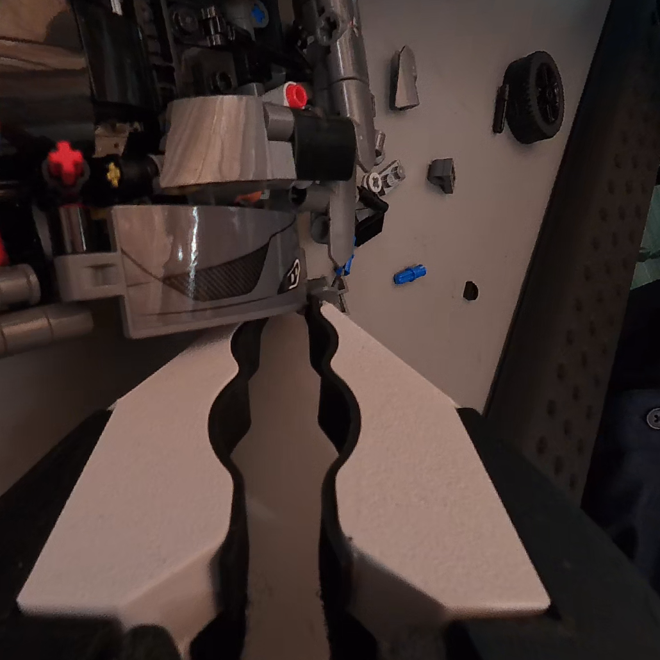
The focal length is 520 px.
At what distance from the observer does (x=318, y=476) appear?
0.611ft

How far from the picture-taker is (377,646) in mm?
194

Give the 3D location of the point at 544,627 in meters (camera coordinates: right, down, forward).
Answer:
(0.025, 0.035, 0.061)

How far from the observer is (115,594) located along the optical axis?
6.0 centimetres

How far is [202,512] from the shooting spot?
2.82 inches

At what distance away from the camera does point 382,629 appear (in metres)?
0.069

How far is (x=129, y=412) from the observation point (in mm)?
90

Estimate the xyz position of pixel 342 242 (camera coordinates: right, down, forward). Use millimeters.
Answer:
(2, -23, 140)

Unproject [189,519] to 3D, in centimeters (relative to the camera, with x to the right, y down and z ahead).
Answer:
(-2.0, 2.7, 7.1)

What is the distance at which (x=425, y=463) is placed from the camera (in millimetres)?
84

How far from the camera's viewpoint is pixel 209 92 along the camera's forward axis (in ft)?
0.369

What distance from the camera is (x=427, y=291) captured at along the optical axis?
23.7cm
